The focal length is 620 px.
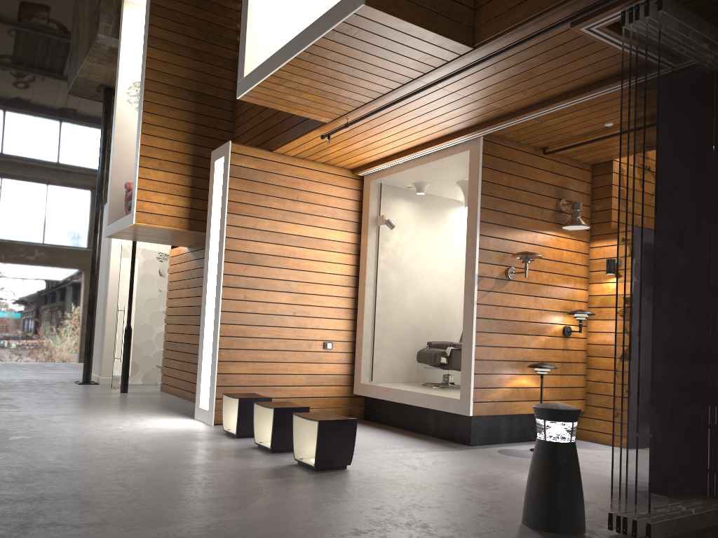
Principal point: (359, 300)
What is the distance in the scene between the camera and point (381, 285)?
25.0 ft

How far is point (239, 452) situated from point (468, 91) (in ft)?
11.6

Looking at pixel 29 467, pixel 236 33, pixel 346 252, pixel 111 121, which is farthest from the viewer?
pixel 111 121

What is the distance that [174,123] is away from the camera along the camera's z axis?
300 inches

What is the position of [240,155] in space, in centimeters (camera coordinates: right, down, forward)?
(-131, -159, 683)

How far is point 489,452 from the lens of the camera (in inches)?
228

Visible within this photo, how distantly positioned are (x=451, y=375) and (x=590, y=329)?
1684 mm

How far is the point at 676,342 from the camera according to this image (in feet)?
11.3

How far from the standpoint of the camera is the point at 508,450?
5.95 m

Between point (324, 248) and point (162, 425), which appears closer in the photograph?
point (162, 425)

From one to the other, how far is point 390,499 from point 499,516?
2.24 ft

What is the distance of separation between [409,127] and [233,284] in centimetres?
249

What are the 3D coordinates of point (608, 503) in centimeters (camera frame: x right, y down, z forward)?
(166, 135, 413)

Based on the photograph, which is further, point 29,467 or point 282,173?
point 282,173

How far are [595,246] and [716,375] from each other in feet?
11.2

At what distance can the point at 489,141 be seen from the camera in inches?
240

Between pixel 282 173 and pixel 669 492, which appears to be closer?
pixel 669 492

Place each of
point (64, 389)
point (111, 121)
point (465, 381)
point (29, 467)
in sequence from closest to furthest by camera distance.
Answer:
point (29, 467), point (465, 381), point (64, 389), point (111, 121)

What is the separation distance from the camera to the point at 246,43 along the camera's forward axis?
17.7 feet

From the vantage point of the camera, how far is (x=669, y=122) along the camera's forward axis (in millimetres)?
3438

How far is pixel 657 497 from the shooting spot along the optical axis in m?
3.30

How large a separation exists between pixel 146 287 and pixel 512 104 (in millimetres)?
7297

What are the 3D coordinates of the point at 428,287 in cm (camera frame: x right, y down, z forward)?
(90, -16, 804)
